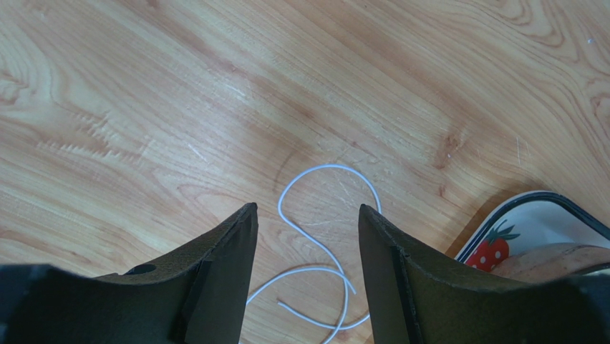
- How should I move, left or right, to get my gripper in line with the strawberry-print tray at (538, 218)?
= right
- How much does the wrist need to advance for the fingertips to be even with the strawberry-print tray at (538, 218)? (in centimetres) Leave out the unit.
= 4
